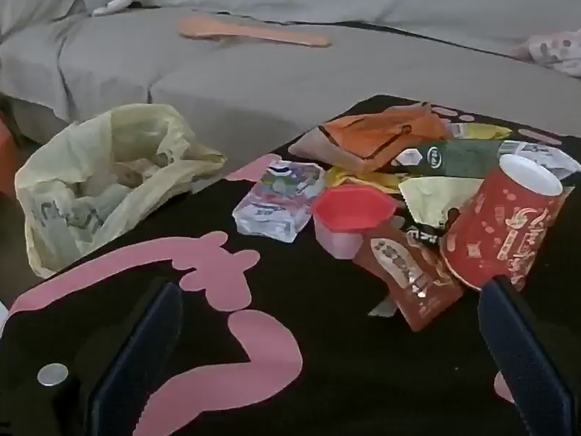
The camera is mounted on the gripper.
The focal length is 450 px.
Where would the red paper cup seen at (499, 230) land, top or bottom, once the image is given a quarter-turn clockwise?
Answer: bottom
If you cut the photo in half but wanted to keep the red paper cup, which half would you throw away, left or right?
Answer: left
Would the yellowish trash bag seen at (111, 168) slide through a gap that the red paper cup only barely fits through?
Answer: no
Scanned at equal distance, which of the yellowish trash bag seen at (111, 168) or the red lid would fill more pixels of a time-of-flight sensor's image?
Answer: the yellowish trash bag
